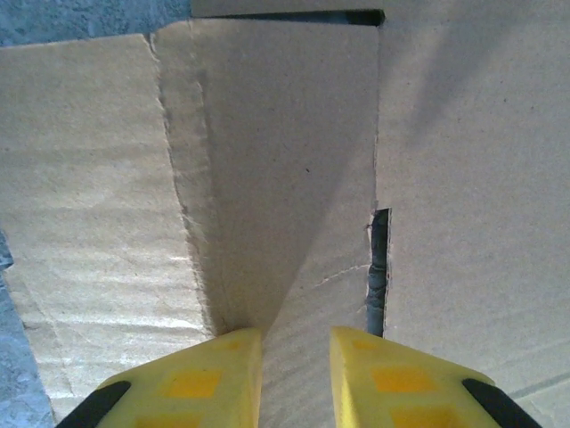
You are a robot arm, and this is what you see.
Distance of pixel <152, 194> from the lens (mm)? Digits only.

89

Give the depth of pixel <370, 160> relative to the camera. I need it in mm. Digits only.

106

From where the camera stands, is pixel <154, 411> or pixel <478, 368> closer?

pixel <154, 411>

